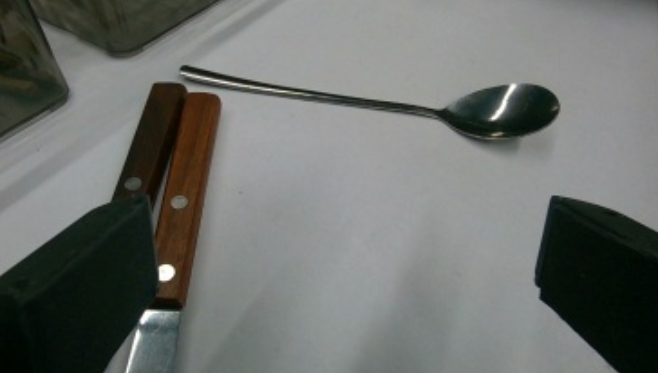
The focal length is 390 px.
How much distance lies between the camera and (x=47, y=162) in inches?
6.11

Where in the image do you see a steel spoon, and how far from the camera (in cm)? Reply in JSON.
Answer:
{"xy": [496, 113], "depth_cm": 19.3}

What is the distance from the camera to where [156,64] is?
0.201m

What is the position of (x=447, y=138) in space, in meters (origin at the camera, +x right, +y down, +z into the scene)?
(0.058, -0.024, 0.196)

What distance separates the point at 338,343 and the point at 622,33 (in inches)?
12.05

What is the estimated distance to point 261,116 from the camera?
188 mm

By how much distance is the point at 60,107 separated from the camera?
6.86 inches

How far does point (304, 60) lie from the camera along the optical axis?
220 millimetres

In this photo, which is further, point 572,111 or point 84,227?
point 572,111

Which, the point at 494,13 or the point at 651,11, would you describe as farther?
the point at 651,11

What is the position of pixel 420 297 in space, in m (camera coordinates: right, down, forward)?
(0.033, 0.040, 0.143)

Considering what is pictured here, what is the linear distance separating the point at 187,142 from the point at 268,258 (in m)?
0.059

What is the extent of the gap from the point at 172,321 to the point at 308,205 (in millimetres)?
66

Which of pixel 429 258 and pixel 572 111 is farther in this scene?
pixel 572 111

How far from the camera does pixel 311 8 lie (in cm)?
25.7

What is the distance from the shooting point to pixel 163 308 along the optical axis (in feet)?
0.397

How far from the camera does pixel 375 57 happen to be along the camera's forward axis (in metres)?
0.231

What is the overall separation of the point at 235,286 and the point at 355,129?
3.75 inches
